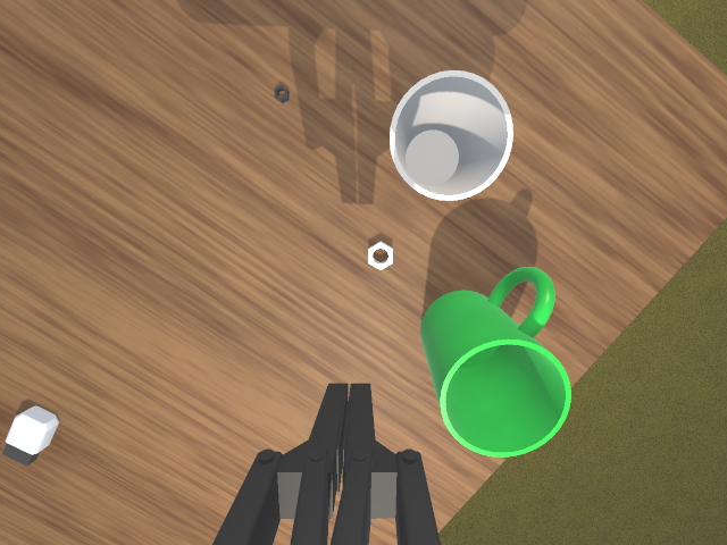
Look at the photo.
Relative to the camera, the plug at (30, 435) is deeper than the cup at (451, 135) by 6.3cm.
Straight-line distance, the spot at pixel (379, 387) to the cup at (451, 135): 21.4cm.
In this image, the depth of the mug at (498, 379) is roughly 24.4cm.
